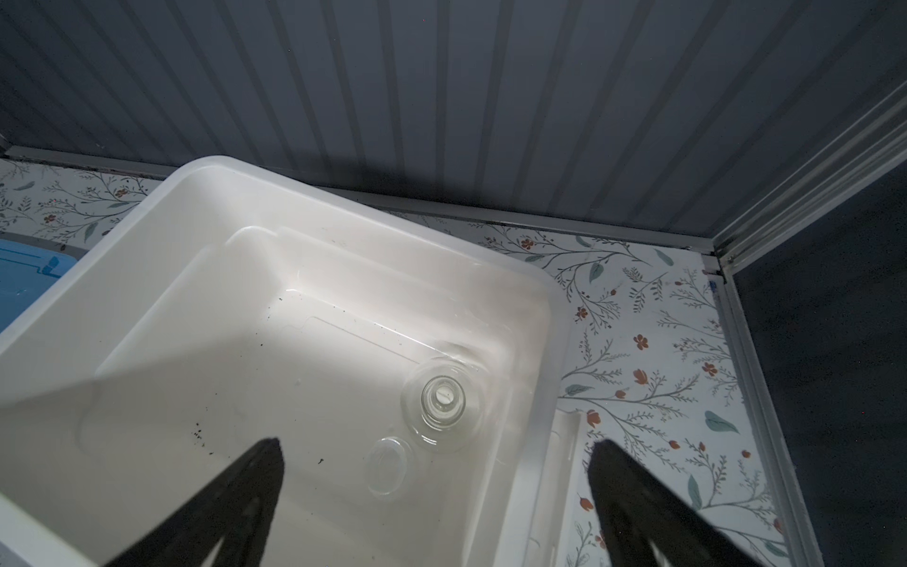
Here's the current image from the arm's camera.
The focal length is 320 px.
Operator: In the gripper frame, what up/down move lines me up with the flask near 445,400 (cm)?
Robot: The up/down offset of the flask near 445,400 from the tool axis, in the gripper's frame, is 17.7 cm down.
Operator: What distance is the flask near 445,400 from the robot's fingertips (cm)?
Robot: The distance from the fingertips to the flask near 445,400 is 25.7 cm.
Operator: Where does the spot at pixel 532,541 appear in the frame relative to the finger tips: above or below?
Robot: The spot at pixel 532,541 appears below the finger tips in the frame.
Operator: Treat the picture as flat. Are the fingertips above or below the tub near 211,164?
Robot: The fingertips appear below the tub near 211,164 in the picture.
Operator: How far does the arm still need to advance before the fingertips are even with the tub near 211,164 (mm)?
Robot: The remaining forward travel before the fingers are even with the tub near 211,164 is 216 mm.
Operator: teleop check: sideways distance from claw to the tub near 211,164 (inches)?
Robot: The left-right offset of the tub near 211,164 with respect to the end effector is 7.2 in to the left.
